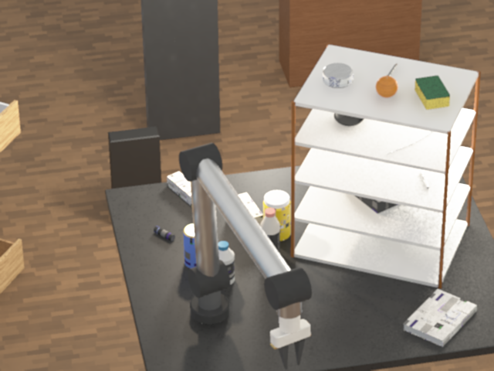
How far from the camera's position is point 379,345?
5346mm

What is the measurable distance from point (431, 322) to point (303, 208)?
1.723 ft

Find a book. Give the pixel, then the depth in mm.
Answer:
(440, 318), 5403 mm

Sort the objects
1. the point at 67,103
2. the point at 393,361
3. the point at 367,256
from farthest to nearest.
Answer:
the point at 67,103
the point at 367,256
the point at 393,361

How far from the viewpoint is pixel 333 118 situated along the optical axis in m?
5.52

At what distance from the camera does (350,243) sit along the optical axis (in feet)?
18.70

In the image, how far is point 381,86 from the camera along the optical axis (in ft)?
17.48

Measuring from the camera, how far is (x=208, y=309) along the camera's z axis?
5.42 meters

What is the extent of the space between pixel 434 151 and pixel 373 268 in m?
0.43

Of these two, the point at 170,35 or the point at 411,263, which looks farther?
the point at 170,35

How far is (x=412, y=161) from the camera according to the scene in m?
5.34

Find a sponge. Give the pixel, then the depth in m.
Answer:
(432, 92), 5.311 m

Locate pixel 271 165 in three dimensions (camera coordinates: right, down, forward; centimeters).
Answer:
(9.2, -7.8, 734.9)

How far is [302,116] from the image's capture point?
24.979 ft

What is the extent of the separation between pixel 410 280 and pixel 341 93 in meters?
0.60

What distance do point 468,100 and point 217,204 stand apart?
281.7 centimetres

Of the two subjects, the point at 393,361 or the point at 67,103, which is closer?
the point at 393,361

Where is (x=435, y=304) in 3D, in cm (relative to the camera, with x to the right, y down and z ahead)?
(53.2, 33.6, 544.9)

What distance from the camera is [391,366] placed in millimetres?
5309
